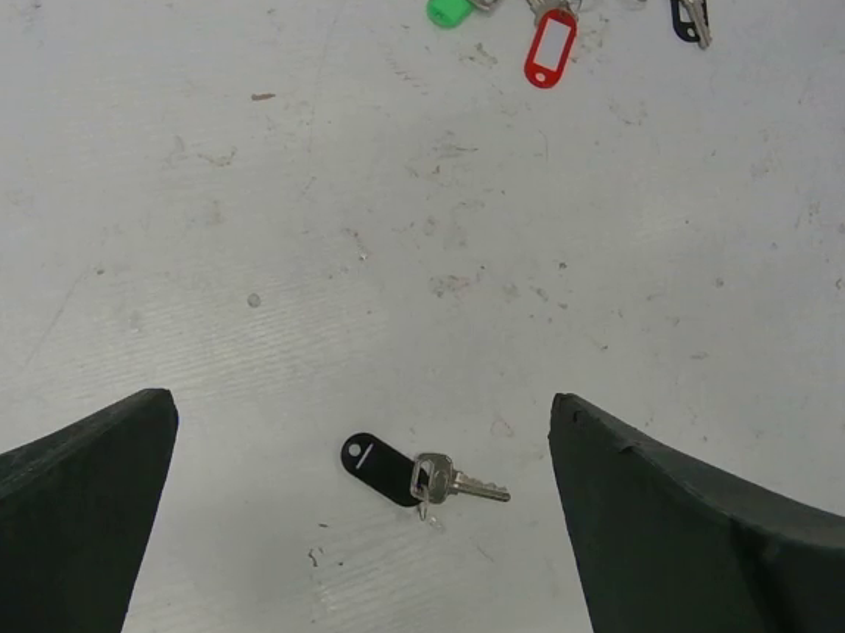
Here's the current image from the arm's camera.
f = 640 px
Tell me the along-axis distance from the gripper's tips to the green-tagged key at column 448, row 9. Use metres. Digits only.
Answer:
0.287
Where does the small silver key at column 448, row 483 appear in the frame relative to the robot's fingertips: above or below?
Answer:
Below.
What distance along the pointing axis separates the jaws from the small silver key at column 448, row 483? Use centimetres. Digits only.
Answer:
6.3
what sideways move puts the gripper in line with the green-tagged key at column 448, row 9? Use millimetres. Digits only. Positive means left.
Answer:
-39
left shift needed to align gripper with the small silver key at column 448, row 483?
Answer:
No.
